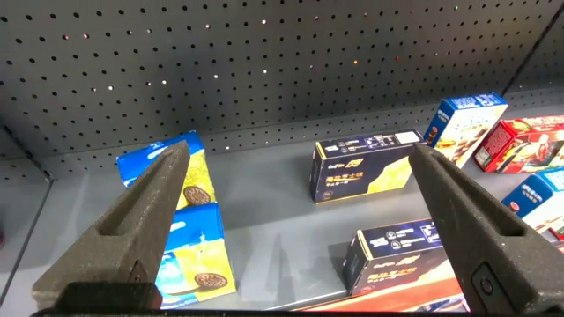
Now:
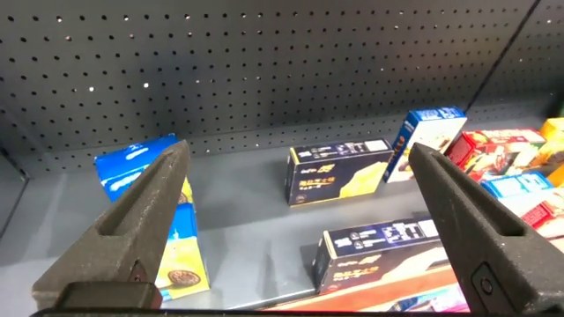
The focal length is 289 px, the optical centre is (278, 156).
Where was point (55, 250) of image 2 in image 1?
hidden
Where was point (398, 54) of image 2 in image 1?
[425, 39]
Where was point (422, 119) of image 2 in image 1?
[458, 107]
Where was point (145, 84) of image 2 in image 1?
[163, 81]
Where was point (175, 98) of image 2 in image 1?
[194, 94]
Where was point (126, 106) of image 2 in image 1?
[145, 103]
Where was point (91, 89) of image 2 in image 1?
[109, 87]
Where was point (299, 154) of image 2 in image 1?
[325, 149]
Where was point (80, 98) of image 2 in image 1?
[99, 97]
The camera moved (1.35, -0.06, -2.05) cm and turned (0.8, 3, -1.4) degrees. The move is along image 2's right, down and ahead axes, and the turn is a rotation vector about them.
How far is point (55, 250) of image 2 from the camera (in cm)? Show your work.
Same point in image 1: hidden, so can't triangulate
Estimated depth ≈ 39.1 cm
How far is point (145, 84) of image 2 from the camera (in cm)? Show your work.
Same point in image 1: (163, 81)
Lens distortion: small
Without the rotation = (163, 81) rotated by (-0.8, -3, 1.4) degrees = (147, 81)
Disparity in y = 81 - 84 = -3 px, too small to triangulate
Estimated depth ≈ 43.6 cm
